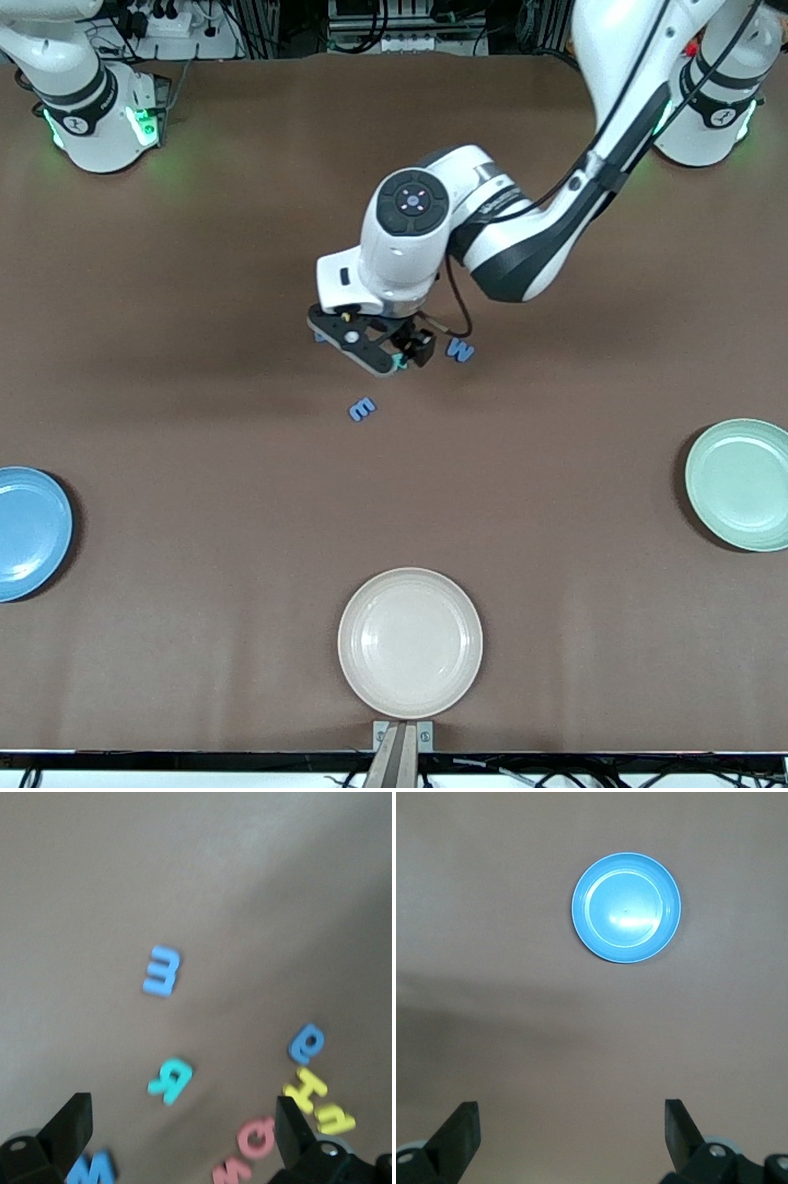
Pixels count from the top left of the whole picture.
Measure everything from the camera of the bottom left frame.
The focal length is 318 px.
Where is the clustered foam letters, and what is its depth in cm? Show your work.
Position in the image: (251, 1138)
Edges: (252, 1121), (263, 1157)
Span in pixels = sqrt((263 - 252)**2 + (1157 - 1121)**2) = 38 px
Actual span ~ 3.5 cm
Depth = focal length * actual span / span in pixels = 318 * 3.5 / 38 = 29.3 cm
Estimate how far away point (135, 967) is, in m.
0.265
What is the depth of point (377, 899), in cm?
28.6
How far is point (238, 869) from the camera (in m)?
0.269
